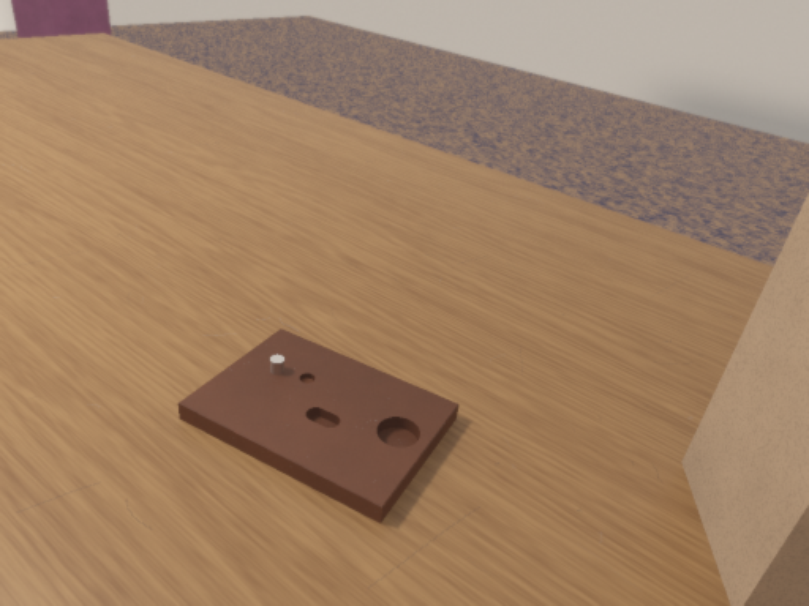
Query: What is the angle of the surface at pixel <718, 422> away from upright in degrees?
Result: 0
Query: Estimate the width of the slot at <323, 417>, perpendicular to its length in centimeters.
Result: 1
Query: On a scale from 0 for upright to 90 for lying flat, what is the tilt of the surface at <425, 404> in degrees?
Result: 90
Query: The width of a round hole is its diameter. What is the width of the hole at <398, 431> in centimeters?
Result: 2
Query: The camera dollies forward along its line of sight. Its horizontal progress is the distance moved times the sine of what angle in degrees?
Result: 59
